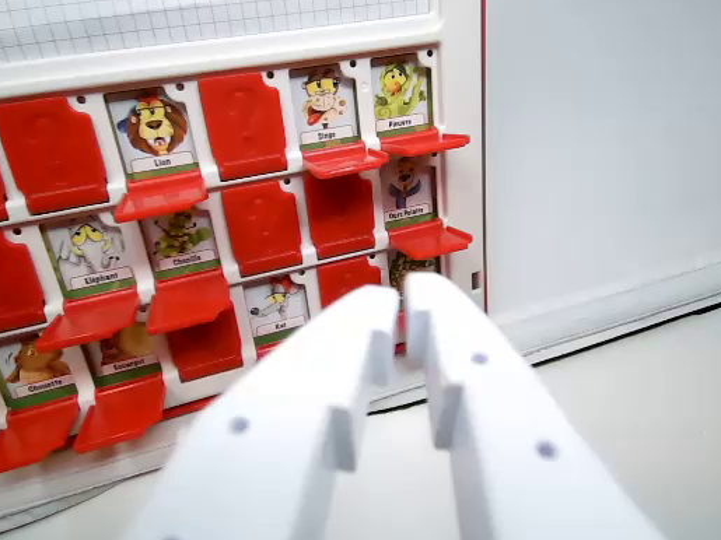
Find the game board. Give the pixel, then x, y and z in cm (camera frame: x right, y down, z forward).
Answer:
(179, 51), at (-6.1, -7.4, 15.9)

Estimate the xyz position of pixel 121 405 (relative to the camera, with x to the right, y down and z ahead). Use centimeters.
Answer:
(-9.3, 5.2, 19.0)

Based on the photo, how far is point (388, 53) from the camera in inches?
7.05

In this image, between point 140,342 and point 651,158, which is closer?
point 140,342

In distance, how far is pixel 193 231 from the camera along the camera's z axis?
0.189 m

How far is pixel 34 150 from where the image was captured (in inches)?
6.14

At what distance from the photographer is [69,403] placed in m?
0.192

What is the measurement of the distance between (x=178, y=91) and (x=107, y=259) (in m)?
0.069

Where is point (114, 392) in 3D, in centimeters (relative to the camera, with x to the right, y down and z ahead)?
(-9.9, 4.9, 19.7)

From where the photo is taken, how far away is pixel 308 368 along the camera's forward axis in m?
0.076

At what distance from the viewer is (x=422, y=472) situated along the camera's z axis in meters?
0.230

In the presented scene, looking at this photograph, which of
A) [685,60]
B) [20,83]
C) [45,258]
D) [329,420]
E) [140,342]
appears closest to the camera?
[329,420]

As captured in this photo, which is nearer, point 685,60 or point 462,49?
point 462,49

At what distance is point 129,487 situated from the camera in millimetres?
210

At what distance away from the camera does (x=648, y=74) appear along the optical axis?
24.0cm

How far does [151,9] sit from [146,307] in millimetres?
106

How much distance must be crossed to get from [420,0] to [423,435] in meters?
0.191

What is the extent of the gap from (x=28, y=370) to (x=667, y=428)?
0.295m
